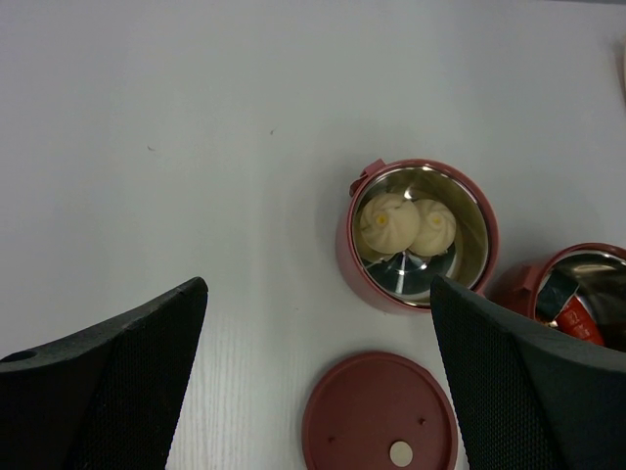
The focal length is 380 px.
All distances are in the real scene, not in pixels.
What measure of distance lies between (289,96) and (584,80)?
15.09 inches

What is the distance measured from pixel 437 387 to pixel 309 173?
0.826 feet

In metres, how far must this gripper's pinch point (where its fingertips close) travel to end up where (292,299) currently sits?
0.239

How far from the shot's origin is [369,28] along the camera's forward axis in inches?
18.56

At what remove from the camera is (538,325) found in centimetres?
9.4

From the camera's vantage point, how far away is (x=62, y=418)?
2.64 inches

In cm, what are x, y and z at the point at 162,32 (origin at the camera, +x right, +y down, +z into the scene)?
(-18.0, -23.5, 43.8)

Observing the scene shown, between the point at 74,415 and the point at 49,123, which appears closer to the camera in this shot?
the point at 74,415

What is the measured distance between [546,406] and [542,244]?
0.412 metres

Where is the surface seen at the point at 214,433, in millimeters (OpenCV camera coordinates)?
(-94, 179, 346)

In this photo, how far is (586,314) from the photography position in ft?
1.184

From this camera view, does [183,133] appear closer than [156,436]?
No

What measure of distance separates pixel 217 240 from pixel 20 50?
1.001ft

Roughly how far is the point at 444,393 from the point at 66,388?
1.198 feet

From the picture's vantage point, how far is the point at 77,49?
0.422m

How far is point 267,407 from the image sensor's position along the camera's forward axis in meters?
0.356

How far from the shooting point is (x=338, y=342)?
37.7cm

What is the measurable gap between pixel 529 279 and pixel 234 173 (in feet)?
0.981

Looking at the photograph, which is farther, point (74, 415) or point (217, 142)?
point (217, 142)

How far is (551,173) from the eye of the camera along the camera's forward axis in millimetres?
450

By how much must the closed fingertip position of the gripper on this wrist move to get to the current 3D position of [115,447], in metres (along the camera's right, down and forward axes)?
(-0.043, 0.028, -0.065)

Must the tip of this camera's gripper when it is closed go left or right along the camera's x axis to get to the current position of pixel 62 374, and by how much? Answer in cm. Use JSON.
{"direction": "left", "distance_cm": 4.4}

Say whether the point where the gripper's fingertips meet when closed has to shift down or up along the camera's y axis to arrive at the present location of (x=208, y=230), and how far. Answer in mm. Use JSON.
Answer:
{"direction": "up", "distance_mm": 24}

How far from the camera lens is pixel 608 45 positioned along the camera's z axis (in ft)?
1.667

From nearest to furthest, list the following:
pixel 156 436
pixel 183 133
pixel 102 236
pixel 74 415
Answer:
pixel 74 415, pixel 156 436, pixel 102 236, pixel 183 133

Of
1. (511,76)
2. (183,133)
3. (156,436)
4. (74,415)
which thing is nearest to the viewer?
(74,415)

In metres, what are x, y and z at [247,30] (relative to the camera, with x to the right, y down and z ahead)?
(-0.083, -0.244, 0.452)
